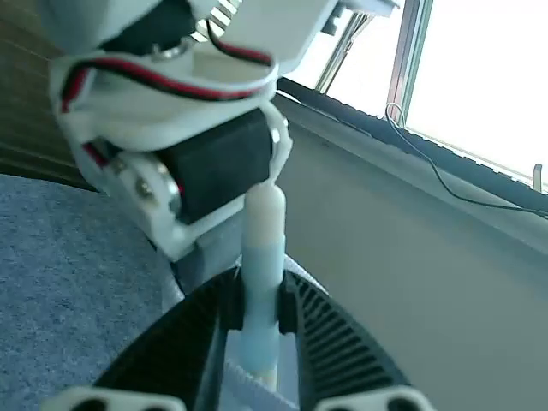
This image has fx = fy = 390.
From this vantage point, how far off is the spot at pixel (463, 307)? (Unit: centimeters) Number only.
43.0
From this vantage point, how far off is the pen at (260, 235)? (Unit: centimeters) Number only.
10.9
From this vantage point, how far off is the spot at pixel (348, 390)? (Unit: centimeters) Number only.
7.9
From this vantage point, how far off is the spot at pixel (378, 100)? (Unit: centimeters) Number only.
90.4
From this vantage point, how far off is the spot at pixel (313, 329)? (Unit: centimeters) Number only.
9.6
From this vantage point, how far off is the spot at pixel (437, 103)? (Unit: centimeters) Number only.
86.6
